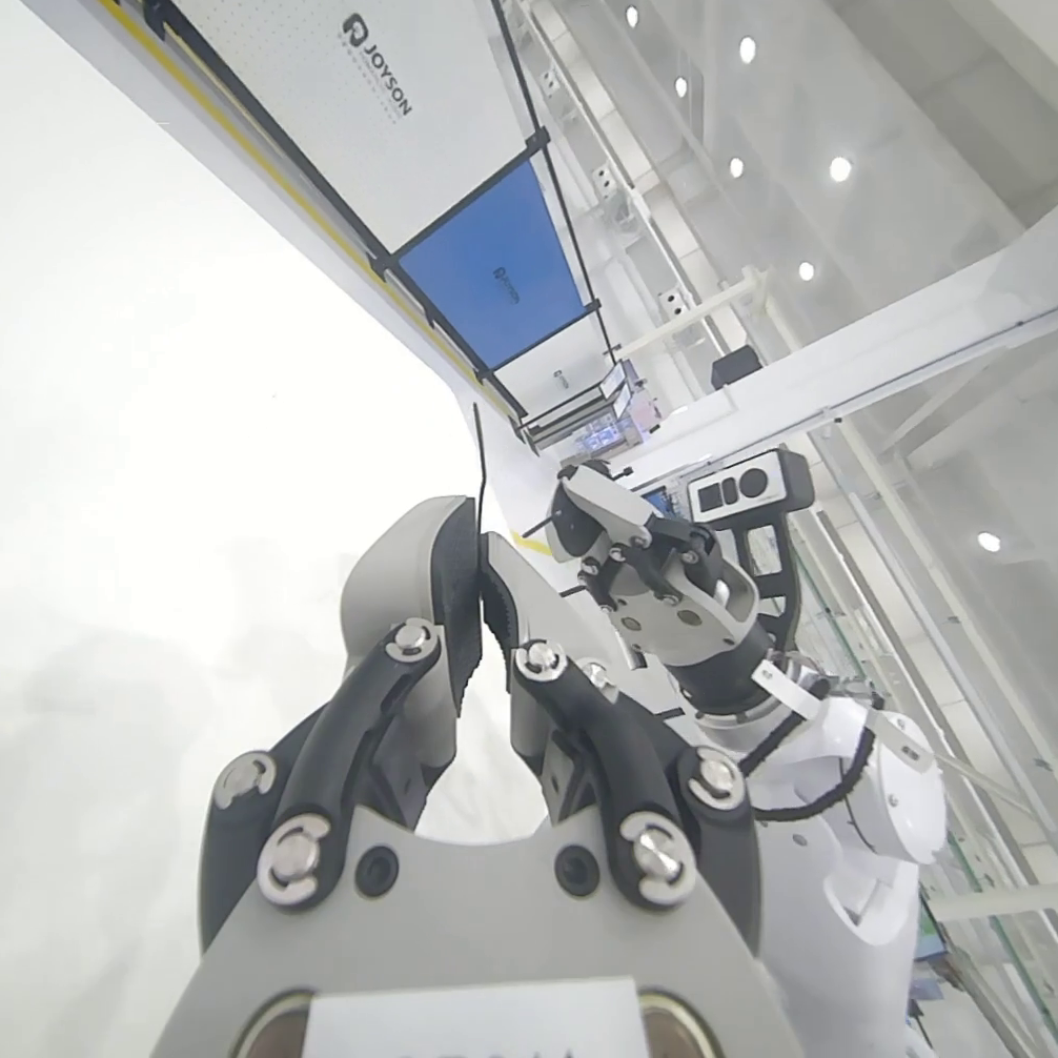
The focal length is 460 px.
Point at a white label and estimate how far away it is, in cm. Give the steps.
Position in the image: (556, 1017)
Endpoints: (309, 1018), (641, 1018)
Apparent size = 641 - 309 = 332 px
True size ~ 3.4 cm
Distance from the camera = focal length * true size / apparent size = 460 * 3.4 / 332 = 4.7 cm
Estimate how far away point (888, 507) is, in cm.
384.1
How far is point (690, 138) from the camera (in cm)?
422.3
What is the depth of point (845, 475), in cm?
398.1
